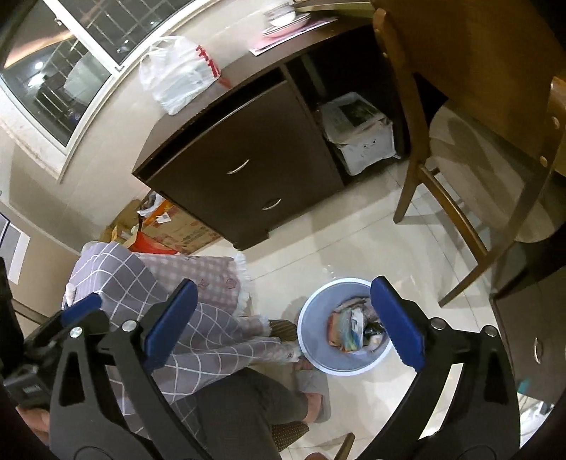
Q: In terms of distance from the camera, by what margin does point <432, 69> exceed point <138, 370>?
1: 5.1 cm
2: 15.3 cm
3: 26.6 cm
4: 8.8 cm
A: 2
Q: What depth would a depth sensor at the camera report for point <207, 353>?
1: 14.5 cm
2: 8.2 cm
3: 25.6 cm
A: 3
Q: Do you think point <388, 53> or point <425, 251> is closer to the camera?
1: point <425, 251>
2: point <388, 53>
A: 2
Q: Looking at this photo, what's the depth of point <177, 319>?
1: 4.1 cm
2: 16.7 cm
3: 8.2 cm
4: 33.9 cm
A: 3
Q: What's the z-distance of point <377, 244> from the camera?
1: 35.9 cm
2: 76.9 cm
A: 2
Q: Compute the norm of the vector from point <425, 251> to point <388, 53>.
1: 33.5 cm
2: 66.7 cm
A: 2
